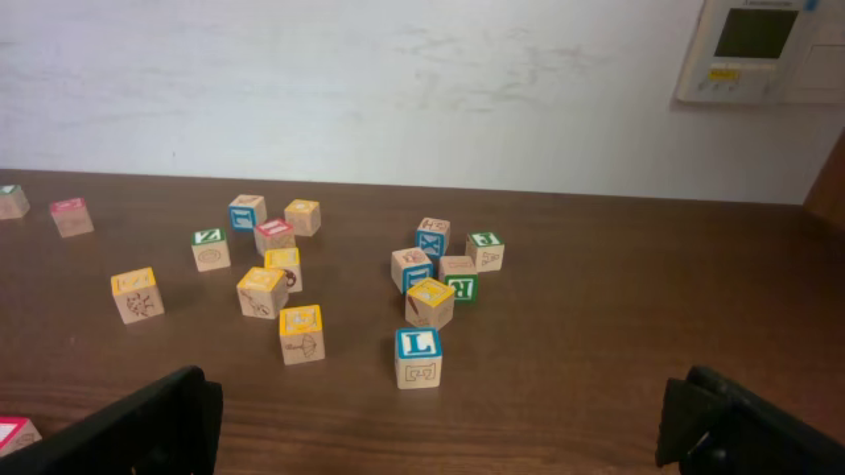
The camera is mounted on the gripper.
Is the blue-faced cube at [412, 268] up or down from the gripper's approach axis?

down

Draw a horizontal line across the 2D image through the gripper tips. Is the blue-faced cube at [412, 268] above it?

yes

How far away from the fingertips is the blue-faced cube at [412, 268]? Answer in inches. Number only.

12.0

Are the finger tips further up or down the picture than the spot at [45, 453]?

up

